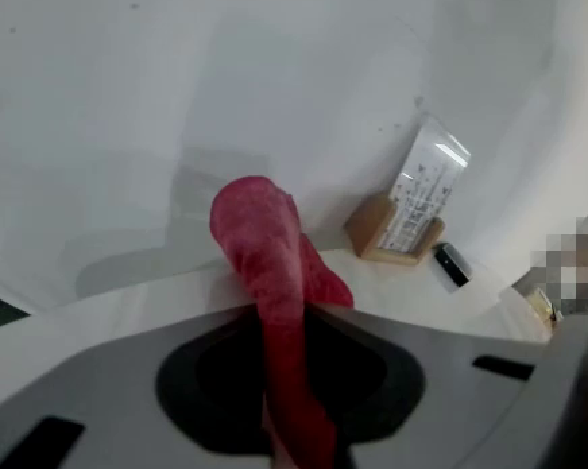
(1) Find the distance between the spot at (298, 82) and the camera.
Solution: ~4 inches.
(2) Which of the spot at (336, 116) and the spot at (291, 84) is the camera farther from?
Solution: The spot at (336, 116).
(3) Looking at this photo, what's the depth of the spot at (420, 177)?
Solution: ~7 inches.
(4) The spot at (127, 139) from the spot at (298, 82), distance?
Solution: ~5 inches.
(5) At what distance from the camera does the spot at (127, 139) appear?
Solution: ~4 inches.
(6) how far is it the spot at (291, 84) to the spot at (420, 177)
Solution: ~6 inches.
